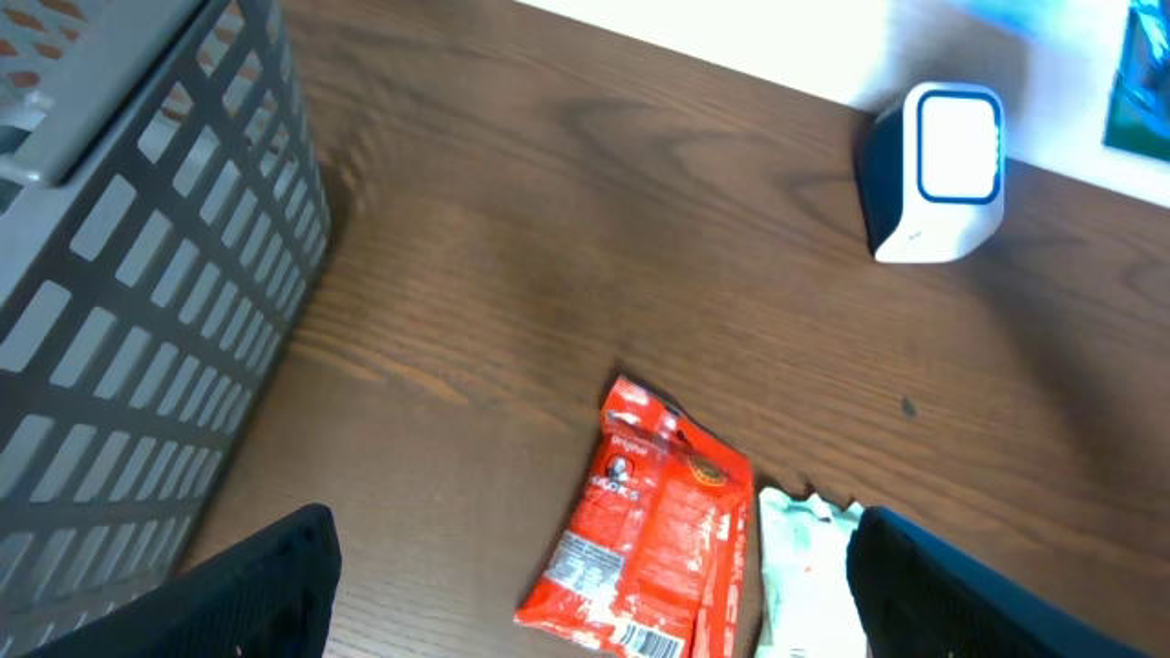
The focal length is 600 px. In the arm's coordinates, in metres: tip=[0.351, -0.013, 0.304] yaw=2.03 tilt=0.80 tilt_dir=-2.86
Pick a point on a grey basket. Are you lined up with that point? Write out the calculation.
Grey basket: pixel (165, 222)
Going straight down, the gripper lands at: (500, 534)
Gap right in the picture: about -0.128 m
Gap up in the picture: about 0.100 m
Picture right, in the arm's axes = (cos(yaw), sin(yaw)) = (cos(2.03), sin(2.03)) = (-0.443, 0.896)
Picture up, in the arm's axes = (-sin(yaw), cos(yaw)) = (-0.896, -0.443)
Move = gap right * picture right + gap up * picture up = -0.128 * (-0.443, 0.896) + 0.100 * (-0.896, -0.443) = (-0.033, -0.159) m
Goal = tip + move = (0.351, -0.013) + (-0.033, -0.159) = (0.318, -0.172) m
Distance to move = sqrt((-0.033)^2 + (-0.159)^2) = 0.162 m
Lined up (within 0.02 m)? 0.162 >= 0.02, so no
